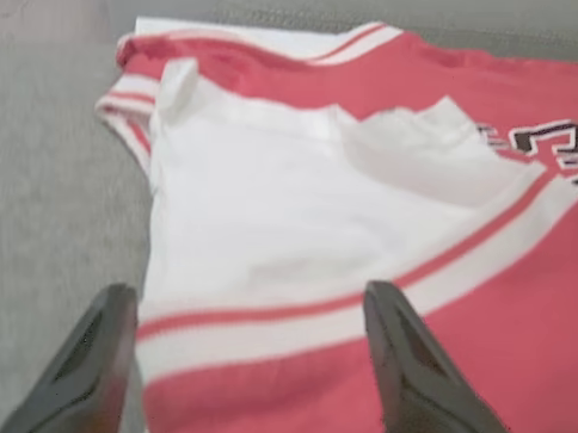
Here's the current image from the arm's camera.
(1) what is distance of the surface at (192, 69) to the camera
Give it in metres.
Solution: From the lens, the surface at (192, 69) is about 0.204 m away.
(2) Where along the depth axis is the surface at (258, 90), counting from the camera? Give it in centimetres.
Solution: From the viewpoint of this photo, the surface at (258, 90) is 23.7 cm away.
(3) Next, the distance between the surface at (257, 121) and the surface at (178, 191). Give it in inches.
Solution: The 3D distance between the surface at (257, 121) and the surface at (178, 191) comes to 2.0 in.
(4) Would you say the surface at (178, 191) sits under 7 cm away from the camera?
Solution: No
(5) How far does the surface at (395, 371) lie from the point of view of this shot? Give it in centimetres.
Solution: In camera coordinates, the surface at (395, 371) has a depth of 8.7 cm.
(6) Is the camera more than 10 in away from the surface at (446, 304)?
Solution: No
